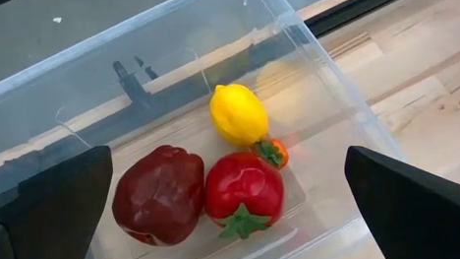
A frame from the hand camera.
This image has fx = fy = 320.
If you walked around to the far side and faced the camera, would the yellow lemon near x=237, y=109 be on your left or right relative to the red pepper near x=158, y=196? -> left
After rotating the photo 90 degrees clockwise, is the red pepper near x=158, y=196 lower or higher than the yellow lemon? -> higher
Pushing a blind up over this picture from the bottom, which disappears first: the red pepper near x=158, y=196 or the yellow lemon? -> the red pepper
